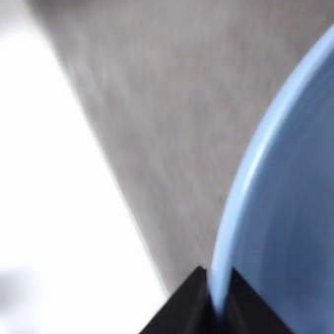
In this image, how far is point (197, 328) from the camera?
93mm

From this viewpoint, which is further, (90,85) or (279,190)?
(90,85)

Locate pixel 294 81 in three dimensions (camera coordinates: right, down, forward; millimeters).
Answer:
(28, -19, 95)

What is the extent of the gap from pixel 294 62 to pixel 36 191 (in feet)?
0.776

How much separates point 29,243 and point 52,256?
0.077 feet

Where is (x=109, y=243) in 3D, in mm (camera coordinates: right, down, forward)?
(-42, 56, 328)

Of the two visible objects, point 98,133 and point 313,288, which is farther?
point 98,133

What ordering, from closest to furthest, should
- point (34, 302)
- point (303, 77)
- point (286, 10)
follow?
point (303, 77)
point (34, 302)
point (286, 10)

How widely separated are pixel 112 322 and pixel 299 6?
0.314 metres

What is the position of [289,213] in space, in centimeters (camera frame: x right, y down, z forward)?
(3.7, 1.4, 13.1)

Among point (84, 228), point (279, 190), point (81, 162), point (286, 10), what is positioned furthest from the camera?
point (286, 10)

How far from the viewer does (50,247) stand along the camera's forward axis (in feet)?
1.101

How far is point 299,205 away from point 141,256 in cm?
20.1

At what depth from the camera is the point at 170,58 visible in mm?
404

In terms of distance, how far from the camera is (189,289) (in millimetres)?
104

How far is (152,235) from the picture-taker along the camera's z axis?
324 mm

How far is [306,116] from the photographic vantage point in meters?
0.123

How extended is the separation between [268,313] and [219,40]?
1.127ft

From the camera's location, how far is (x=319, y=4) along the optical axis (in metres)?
0.398

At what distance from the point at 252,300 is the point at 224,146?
9.99 inches

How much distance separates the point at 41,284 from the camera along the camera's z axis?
1.057 ft

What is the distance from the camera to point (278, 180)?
12.5 centimetres

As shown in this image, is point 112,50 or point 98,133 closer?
point 98,133
